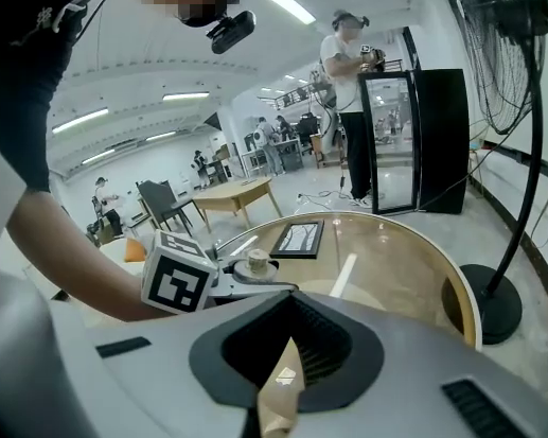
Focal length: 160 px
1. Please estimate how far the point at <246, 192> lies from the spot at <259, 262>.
Roughly 101.5 centimeters.
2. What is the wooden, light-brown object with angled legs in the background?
It is a table.
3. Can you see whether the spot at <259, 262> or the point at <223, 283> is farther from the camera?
The spot at <259, 262>.
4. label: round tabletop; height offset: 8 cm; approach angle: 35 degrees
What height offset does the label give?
8 cm
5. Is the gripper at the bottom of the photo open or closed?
It is unclear from this view.
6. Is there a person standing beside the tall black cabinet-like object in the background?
Yes, a person is standing beside it.
